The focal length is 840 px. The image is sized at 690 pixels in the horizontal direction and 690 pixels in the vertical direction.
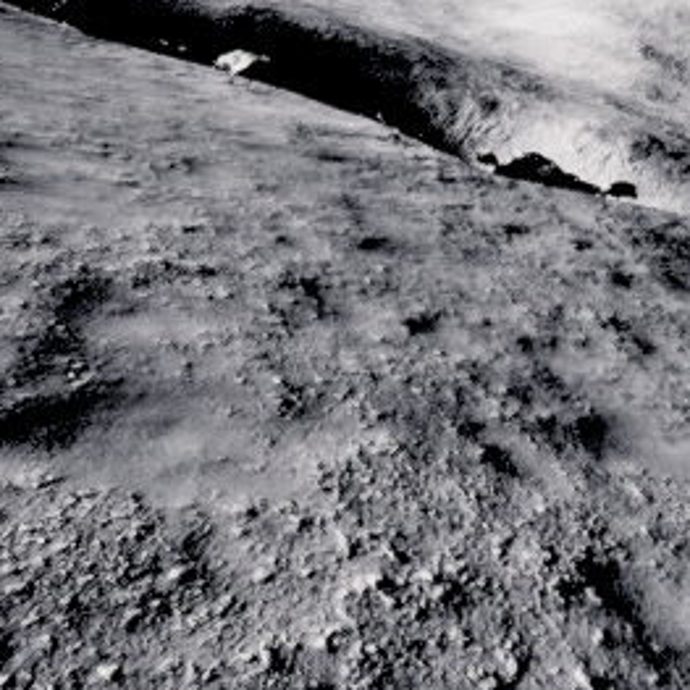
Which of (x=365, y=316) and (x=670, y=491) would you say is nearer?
(x=670, y=491)

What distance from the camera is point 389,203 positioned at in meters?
12.3

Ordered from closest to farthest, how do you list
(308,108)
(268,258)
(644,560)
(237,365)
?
(644,560) < (237,365) < (268,258) < (308,108)

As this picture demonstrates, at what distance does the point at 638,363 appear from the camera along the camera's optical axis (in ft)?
28.5

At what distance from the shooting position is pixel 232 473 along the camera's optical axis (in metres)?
4.59

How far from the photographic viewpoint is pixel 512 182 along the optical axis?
1700 cm

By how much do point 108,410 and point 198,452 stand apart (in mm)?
574

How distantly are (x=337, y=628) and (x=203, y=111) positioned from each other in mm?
12269

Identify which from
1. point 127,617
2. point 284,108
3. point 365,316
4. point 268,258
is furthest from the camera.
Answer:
point 284,108

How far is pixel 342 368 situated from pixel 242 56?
17.4 m

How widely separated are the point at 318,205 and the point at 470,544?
7009 mm

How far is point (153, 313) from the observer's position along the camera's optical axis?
6.23 metres

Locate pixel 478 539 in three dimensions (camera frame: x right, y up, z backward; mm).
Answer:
(754, -1059, -4599)

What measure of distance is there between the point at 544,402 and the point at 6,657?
15.6ft

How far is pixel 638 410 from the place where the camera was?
24.3 feet

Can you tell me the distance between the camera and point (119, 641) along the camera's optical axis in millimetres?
3275

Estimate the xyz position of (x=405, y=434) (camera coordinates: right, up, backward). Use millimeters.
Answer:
(429, -585, -5630)

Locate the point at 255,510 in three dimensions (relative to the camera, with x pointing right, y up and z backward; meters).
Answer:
(-0.41, -0.81, -4.32)

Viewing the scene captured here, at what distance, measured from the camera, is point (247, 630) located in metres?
3.49

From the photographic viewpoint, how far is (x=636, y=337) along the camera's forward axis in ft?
31.3

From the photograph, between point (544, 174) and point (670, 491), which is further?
point (544, 174)

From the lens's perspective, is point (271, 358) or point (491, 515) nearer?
point (491, 515)

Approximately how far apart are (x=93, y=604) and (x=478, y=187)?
42.9ft
